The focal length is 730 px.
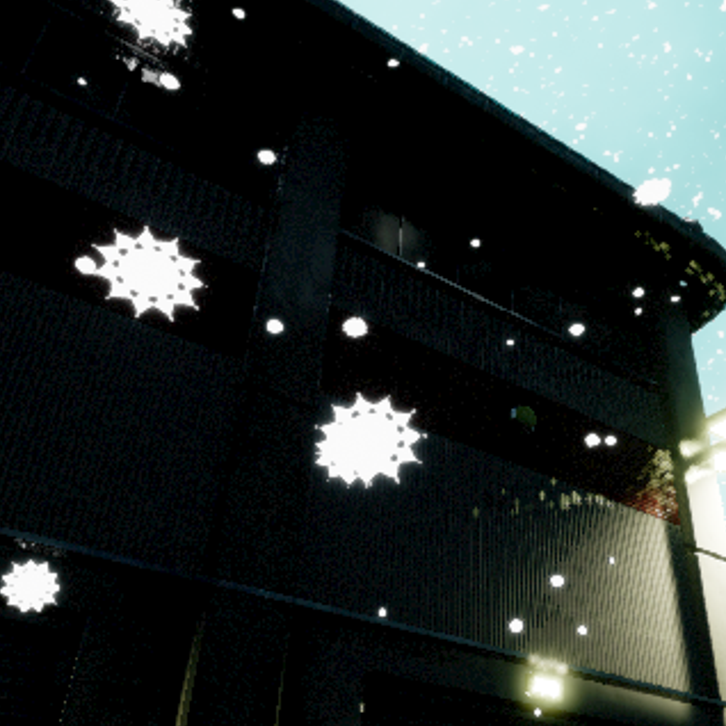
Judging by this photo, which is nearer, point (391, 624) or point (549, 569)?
point (391, 624)

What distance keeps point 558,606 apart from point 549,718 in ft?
4.99

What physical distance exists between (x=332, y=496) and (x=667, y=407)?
765cm

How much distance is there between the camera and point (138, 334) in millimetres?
8815

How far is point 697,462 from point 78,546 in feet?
35.0

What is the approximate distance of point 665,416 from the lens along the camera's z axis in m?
13.5

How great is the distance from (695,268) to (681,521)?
544cm

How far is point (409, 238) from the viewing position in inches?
493

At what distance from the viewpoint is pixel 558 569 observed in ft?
33.5

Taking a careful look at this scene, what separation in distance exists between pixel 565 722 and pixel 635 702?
3.66 feet

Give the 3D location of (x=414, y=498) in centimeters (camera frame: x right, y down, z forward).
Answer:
(71, 187, 959)

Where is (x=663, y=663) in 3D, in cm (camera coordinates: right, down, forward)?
(454, 454, 1031)

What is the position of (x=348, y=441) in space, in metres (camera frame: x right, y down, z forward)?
(-0.02, 0.16, 1.36)

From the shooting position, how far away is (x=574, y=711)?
9065mm

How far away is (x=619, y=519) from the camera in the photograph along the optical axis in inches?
451

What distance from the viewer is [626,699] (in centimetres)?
961

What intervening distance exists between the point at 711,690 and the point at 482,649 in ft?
14.6

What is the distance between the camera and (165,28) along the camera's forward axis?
1739 millimetres

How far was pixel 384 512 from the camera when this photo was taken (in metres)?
9.23
